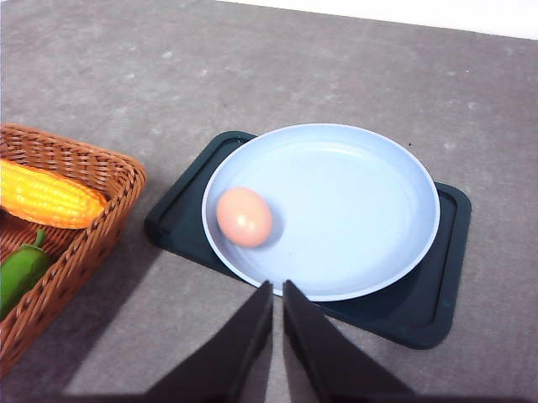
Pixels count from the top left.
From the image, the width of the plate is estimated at 19.2 centimetres.
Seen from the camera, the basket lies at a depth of 26.4 centimetres.
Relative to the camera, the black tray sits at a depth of 28.2 centimetres.
